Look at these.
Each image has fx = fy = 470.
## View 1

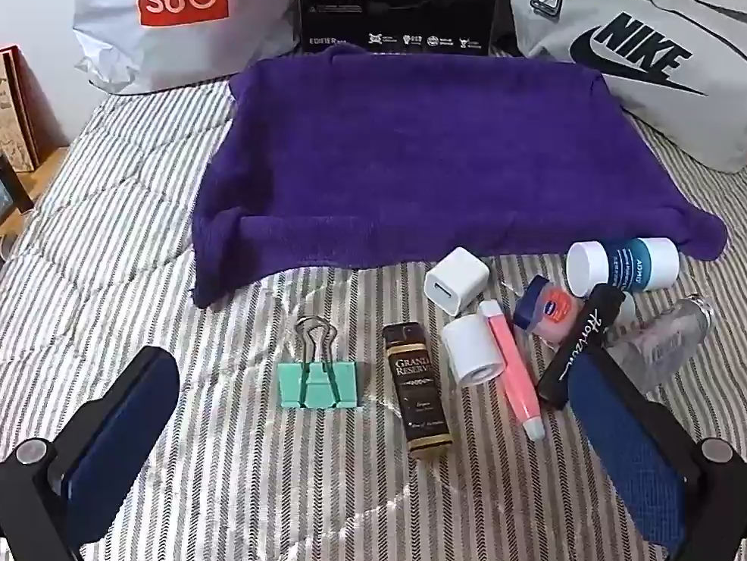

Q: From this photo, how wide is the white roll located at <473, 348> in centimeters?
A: 2.6
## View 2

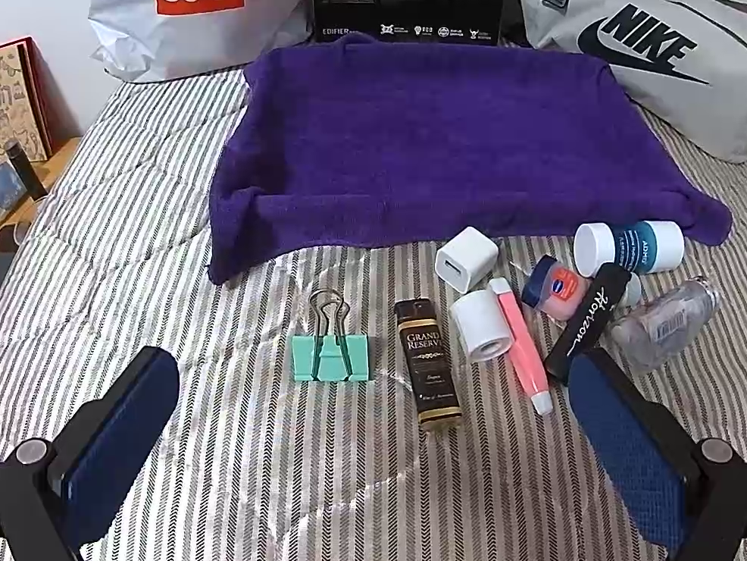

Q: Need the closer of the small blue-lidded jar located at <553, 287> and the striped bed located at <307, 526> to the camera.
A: striped bed
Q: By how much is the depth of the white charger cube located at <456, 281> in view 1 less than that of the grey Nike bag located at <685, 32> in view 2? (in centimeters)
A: 7.6
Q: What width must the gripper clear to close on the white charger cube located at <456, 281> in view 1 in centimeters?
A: 3.8
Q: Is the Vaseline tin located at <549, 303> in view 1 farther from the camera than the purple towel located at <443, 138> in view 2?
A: No
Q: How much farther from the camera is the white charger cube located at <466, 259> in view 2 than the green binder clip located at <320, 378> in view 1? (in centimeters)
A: 3.6
